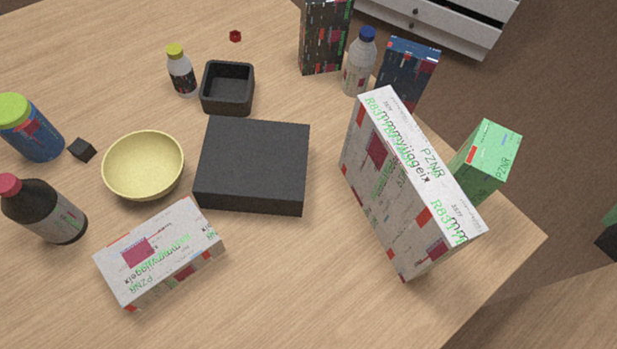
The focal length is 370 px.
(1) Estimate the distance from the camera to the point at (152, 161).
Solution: Approximately 69.7 centimetres
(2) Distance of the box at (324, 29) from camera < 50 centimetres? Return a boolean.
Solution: False
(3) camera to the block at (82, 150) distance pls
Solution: Approximately 67.1 centimetres
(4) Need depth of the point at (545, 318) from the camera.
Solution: Approximately 63.2 centimetres
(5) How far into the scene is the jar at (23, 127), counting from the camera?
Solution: Approximately 60.3 centimetres
